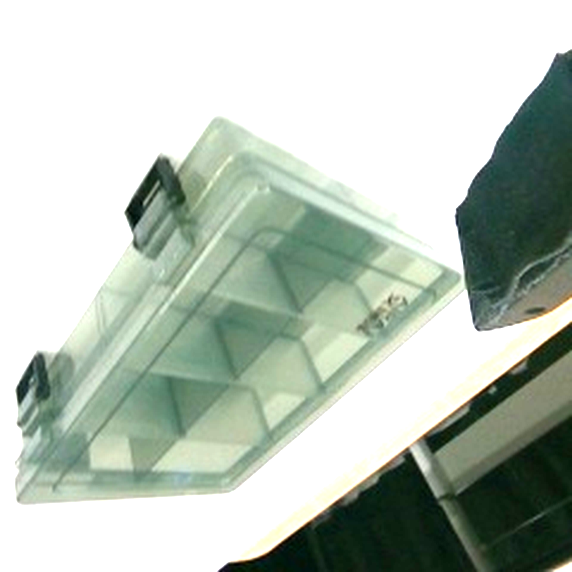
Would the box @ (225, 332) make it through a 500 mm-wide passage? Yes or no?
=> yes
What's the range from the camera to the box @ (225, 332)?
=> The camera is separated from the box @ (225, 332) by 258 mm.
